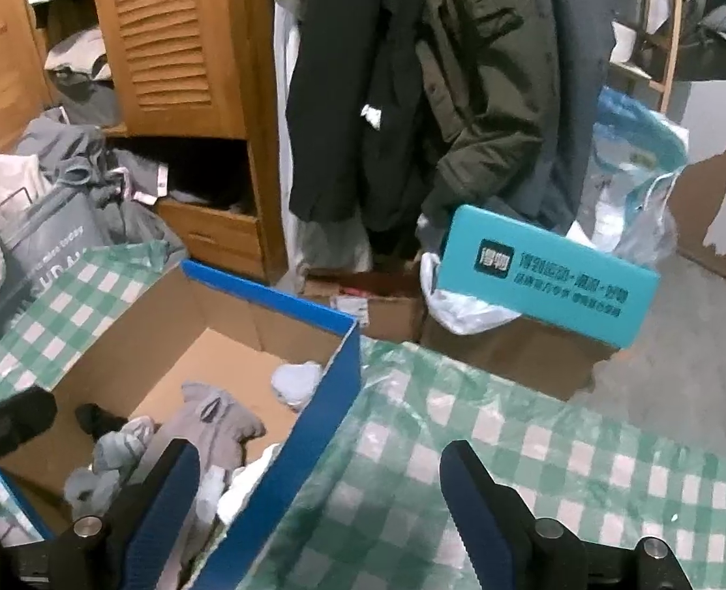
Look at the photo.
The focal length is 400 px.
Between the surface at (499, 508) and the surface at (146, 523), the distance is 8.1 cm.
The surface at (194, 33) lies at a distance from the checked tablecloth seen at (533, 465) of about 88.4 cm.
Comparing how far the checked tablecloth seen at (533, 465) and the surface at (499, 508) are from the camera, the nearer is the surface at (499, 508).
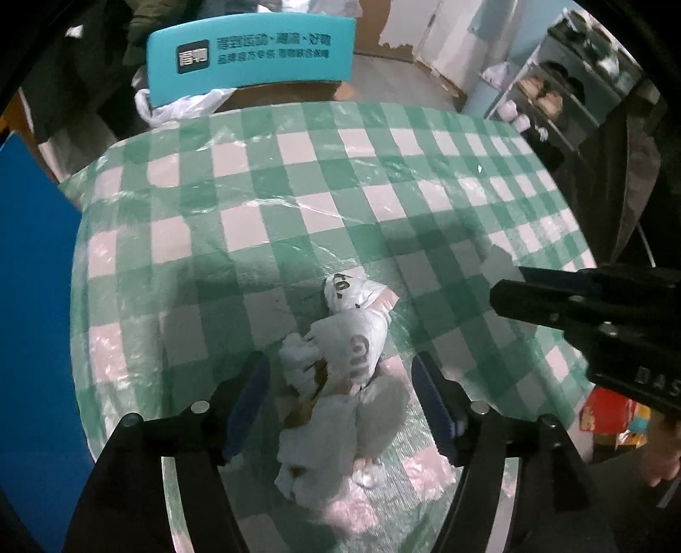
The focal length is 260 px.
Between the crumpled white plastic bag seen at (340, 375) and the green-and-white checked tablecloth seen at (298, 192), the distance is 14.1 cm.
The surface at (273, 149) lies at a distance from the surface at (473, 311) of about 21.8 cm.
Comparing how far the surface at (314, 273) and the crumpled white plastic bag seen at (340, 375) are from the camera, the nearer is the crumpled white plastic bag seen at (340, 375).
